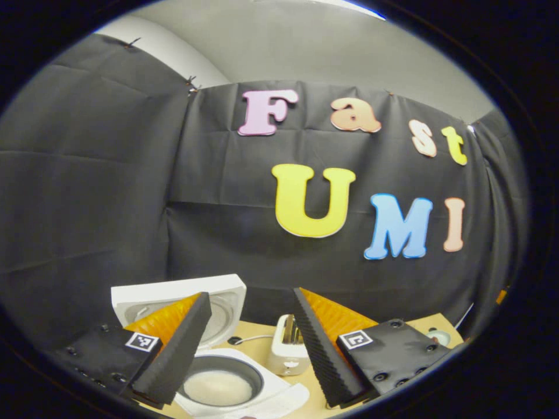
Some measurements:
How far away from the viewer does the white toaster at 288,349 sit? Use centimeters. Approximately 37.0 centimeters.
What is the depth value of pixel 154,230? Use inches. The camera is 28.0 inches from pixel 154,230.
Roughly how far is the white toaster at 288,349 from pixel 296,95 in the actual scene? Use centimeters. Somewhere around 118.9 centimeters.
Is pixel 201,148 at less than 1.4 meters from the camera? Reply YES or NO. YES
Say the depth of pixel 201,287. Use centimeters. Roughly 26.5 centimeters from the viewpoint.
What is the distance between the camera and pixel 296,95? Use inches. Roughly 31.6 inches.
